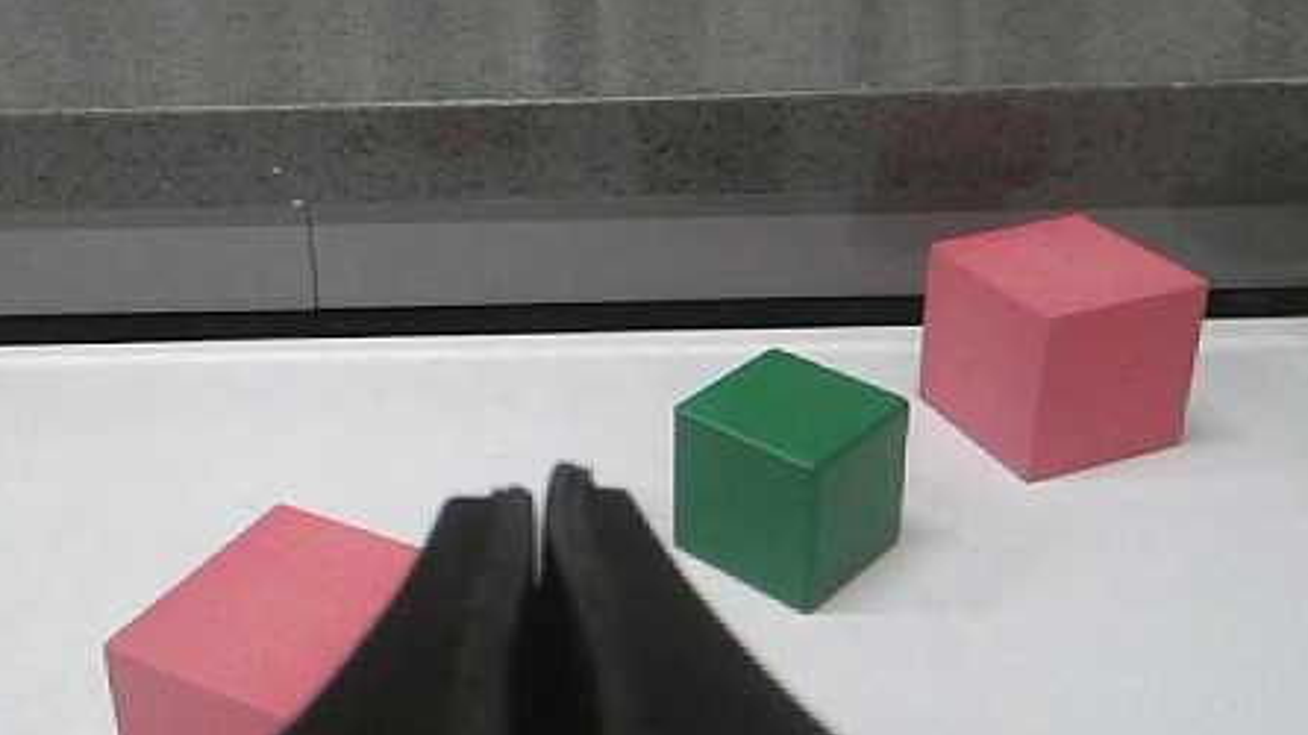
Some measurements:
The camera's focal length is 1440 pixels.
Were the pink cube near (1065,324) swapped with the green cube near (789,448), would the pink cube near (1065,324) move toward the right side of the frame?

No

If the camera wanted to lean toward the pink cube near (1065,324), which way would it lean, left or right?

Right

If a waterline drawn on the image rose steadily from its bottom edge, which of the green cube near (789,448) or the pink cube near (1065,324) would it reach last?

The pink cube

